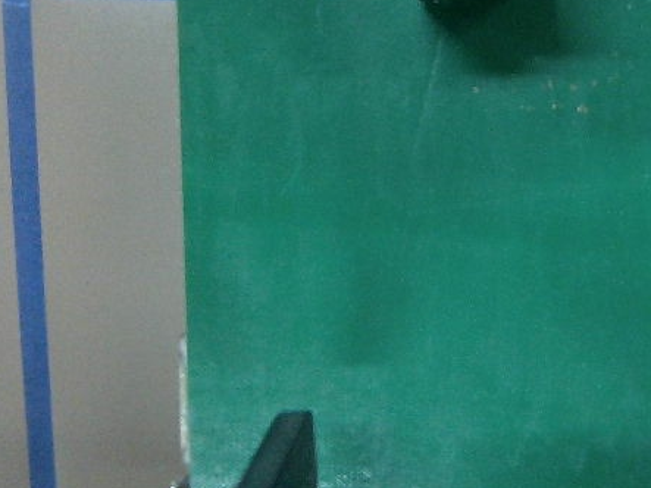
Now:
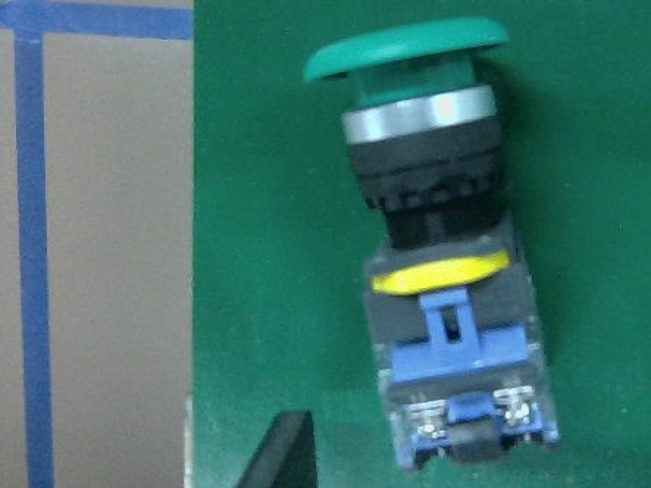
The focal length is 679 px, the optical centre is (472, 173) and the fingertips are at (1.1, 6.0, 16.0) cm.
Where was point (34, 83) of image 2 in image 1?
[23, 47]
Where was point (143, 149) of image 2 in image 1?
[133, 113]
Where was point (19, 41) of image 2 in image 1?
[8, 5]
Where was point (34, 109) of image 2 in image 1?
[24, 74]
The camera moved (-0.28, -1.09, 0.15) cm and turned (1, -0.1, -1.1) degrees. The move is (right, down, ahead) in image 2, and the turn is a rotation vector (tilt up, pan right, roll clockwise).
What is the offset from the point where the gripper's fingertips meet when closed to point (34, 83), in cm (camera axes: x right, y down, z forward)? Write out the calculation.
In image 1: (23, 47)
Lens distortion: small
Without the rotation = (23, 47) rotated by (-1, 0.1, 1.1) degrees = (29, 51)
Parallax in y = 51 − 83 = -32 px
Pixels from centre = 51 − 173 = -122 px
Depth = (focal length × move down − pixels from centre × move ahead) ÷ parallax = (679 × (-1.09) − (-122) × 0.15) ÷ (-32) = (-740.11 − (-18.3)) ÷ (-32) = -721.81 ÷ (-32) = 22.6 cm
Right of the camera = (x − centre x) × depth ÷ focal length = (34 − 472) × 22.6 ÷ 679 = -14.6 cm
Down from the camera = (y − centre y) × depth ÷ focal length = (83 − 173) × 22.6 ÷ 679 = -3.0 cm
From the fingertips = (right, down, depth) − fingertips = (-14.6, -3.0, 22.6) − (1.1, 6.0, 16.0) = (-15.7, -9.0, 6.6) cm
Between the fingers? no
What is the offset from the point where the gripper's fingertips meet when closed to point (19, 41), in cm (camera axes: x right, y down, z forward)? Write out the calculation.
In image 1: (8, 5)
Lens distortion: small
Without the rotation = (8, 5) rotated by (-1, 0.1, 1.1) degrees = (15, 9)
Parallax in y = 9 − 41 = -32 px
Pixels from centre = 9 − 173 = -164 px
Depth = (focal length × move down − pixels from centre × move ahead) ÷ parallax = (679 × (-1.09) − (-164) × 0.15) ÷ (-32) = (-740.11 − (-24.6)) ÷ (-32) = -715.51 ÷ (-32) = 22.4 cm
Right of the camera = (x − centre x) × depth ÷ focal length = (19 − 472) × 22.4 ÷ 679 = -14.9 cm
Down from the camera = (y − centre y) × depth ÷ focal length = (41 − 173) × 22.4 ÷ 679 = -4.4 cm
From the fingertips = (right, down, depth) − fingertips = (-14.9, -4.4, 22.4) − (1.1, 6.0, 16.0) = (-16.0, -10.4, 6.4) cm
Between the fingers? no
